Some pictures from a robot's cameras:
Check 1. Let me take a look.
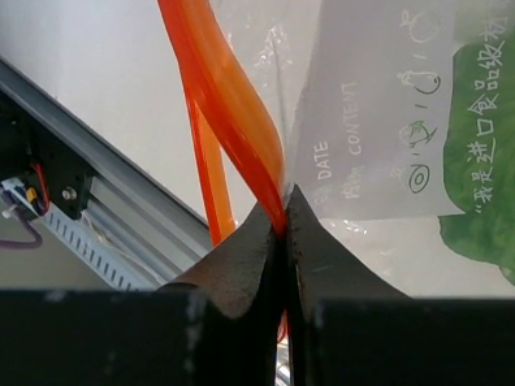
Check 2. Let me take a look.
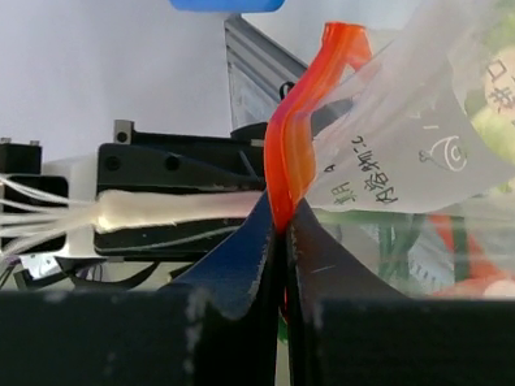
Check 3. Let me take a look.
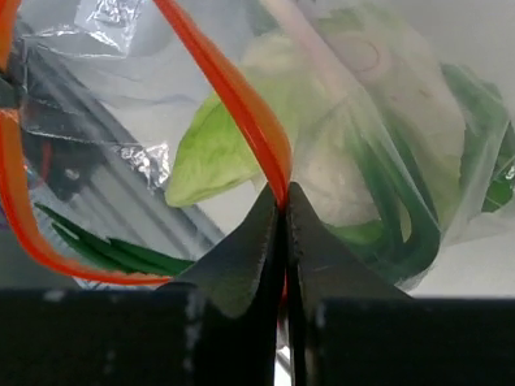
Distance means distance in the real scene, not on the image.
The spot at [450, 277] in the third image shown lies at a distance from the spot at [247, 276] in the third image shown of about 39.1 cm.
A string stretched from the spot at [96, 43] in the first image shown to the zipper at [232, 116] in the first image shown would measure 35.8 cm.
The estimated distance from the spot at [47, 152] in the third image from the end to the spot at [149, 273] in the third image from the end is 15.8 cm.
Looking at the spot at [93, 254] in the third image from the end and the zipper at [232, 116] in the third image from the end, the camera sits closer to the zipper at [232, 116] in the third image from the end.
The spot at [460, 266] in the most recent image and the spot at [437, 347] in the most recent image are 43.8 cm apart.
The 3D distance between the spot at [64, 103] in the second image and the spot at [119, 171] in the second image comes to 51.8 cm.
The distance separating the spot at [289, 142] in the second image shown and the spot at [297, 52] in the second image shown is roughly 52.1 cm.
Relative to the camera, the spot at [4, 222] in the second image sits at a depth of 26.1 cm.
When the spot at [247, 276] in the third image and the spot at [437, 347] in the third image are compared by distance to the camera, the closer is the spot at [437, 347] in the third image.
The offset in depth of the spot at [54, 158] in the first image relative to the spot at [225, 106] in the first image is 39.5 cm.
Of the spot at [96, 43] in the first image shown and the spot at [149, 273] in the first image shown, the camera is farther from the spot at [149, 273] in the first image shown.
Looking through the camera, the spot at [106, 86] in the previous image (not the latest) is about 75.3 cm away.
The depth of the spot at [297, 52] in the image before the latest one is 63.9 cm.
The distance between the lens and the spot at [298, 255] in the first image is 9.9 cm.
